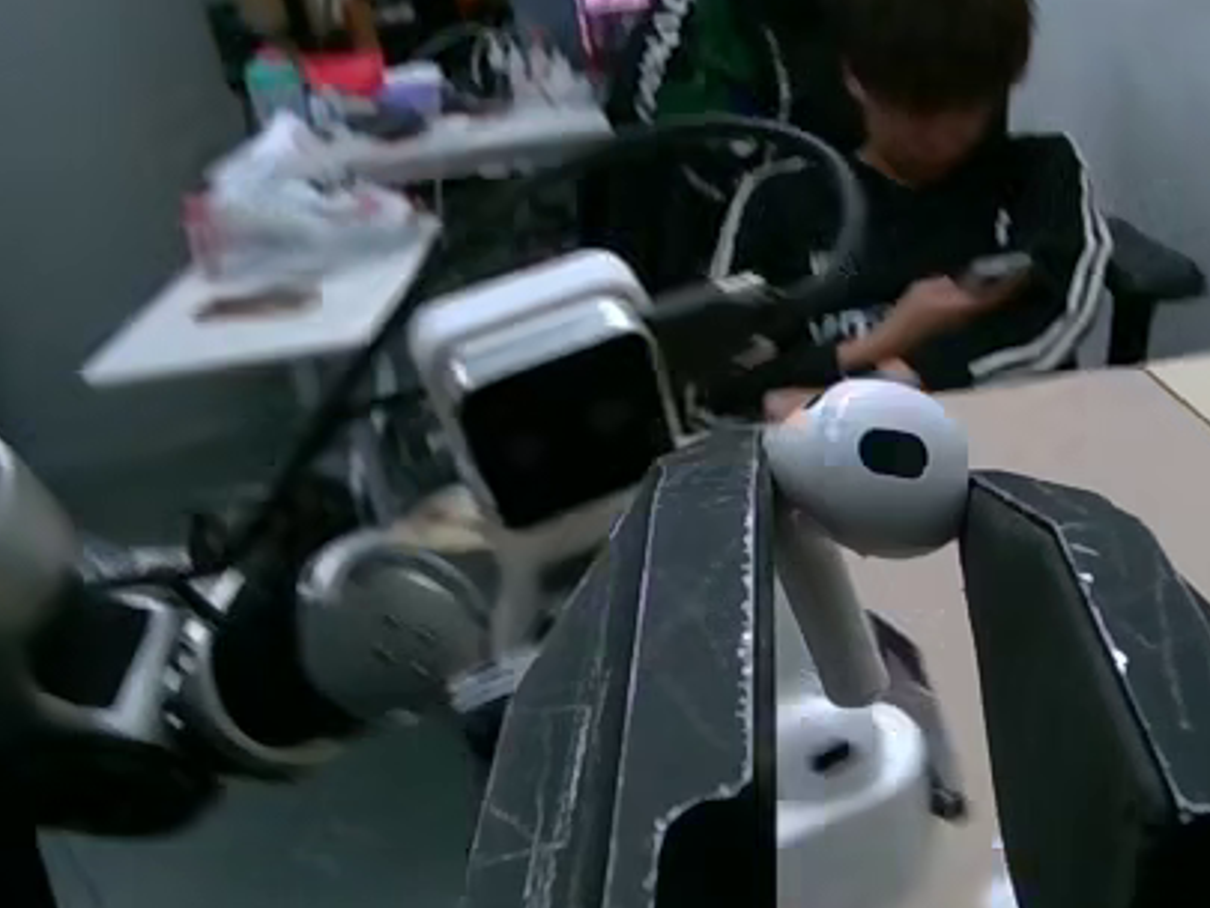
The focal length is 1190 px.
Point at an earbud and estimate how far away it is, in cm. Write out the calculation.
Location: (870, 461)
Opposite edges: (866, 380), (866, 554)
Span in the image = 554 - 380 = 174 px
Real span ≈ 1.6 cm
Depth = focal length * real span / span in the image = 1190 * 1.6 / 174 = 10.9 cm
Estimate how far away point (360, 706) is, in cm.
33.4
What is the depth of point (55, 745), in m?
0.330
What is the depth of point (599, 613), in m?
0.071
